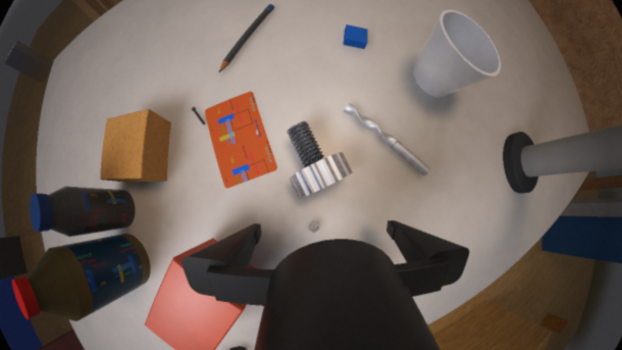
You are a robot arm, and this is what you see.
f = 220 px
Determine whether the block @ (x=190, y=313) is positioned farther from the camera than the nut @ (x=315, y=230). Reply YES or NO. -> NO
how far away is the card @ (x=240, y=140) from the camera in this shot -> Its depth is about 20 centimeters.
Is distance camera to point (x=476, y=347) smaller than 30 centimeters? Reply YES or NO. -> NO
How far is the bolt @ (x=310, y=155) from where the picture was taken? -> It's 17 centimeters away.
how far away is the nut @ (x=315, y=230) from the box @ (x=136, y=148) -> Somewhere around 18 centimeters.
